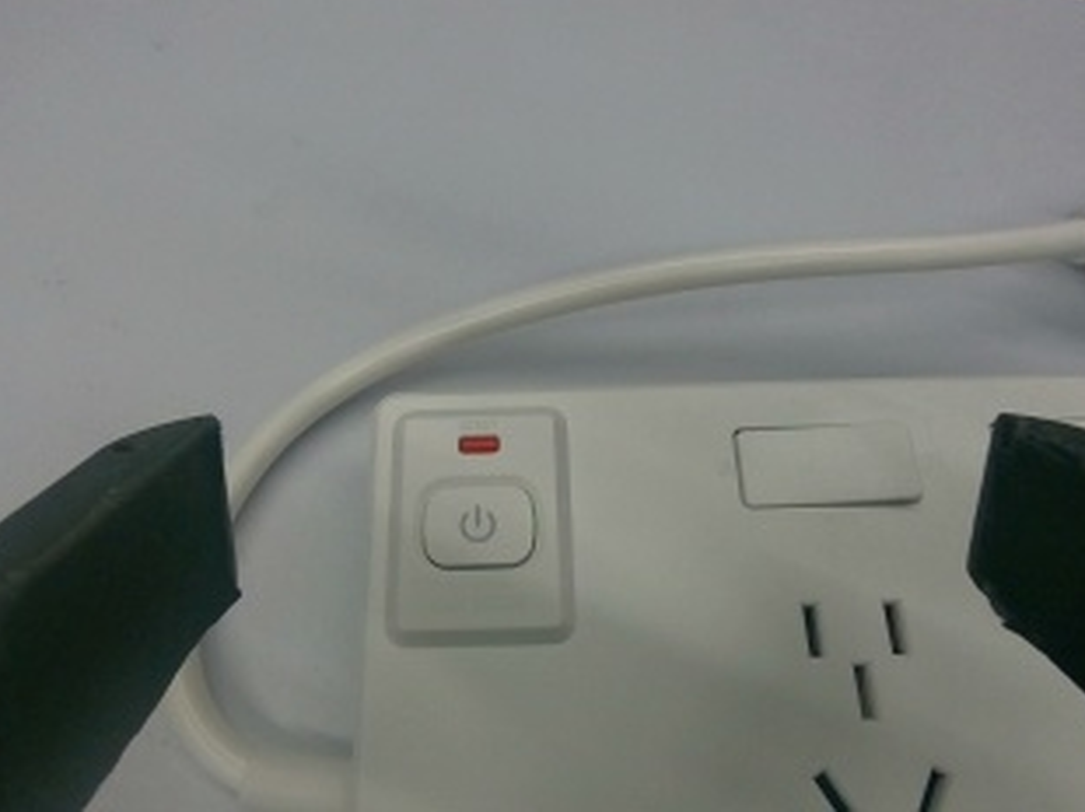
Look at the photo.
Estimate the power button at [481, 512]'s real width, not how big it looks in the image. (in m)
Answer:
Something like 0.018 m.
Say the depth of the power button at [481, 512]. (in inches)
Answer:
Looks like 4.8 in.
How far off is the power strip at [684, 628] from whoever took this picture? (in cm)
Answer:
I'd estimate 11.7 cm.
